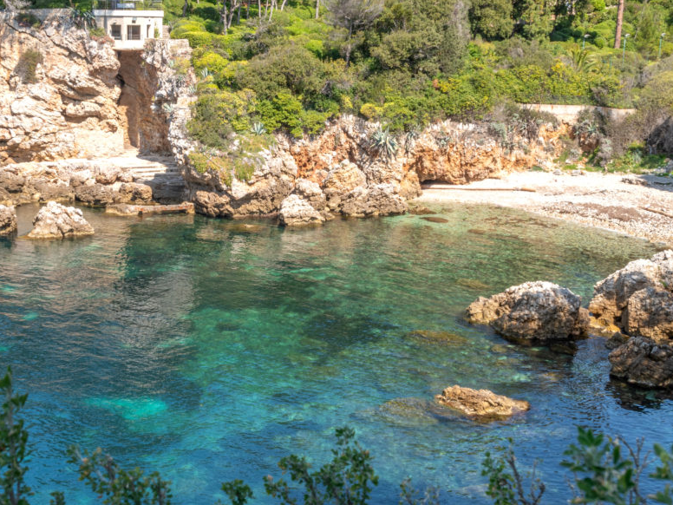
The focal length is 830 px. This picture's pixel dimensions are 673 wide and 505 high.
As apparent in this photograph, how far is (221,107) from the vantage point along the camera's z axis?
47.3 metres

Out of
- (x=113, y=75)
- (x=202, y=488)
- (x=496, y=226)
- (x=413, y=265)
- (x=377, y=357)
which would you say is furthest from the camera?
(x=113, y=75)

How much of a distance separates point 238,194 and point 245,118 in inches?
184

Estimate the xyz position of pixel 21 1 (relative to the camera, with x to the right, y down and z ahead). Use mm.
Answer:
(-20514, -16320, 52499)

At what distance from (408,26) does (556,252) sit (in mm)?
20194

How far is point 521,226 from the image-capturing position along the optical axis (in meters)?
45.4

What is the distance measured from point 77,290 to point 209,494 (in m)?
16.5

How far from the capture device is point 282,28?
53654 millimetres

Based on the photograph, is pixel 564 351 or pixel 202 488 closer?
pixel 202 488

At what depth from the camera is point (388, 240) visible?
42.7 meters

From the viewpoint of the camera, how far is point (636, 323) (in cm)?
3048

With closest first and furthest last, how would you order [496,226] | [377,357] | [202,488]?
[202,488] < [377,357] < [496,226]

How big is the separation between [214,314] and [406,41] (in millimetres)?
26955

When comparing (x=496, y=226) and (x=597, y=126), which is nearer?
(x=496, y=226)

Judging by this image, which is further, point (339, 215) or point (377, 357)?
point (339, 215)

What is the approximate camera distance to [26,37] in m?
52.2

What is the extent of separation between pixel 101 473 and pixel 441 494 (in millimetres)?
8329

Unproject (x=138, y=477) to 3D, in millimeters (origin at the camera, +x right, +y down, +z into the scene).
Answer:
(-2245, 2542, 9209)

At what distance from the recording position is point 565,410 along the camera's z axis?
2447 centimetres

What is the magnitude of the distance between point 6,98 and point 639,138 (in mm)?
41271

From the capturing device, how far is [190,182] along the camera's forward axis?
4839cm

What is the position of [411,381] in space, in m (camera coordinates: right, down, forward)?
(2.28, 4.02, 26.25)

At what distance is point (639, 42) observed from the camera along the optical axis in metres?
62.0
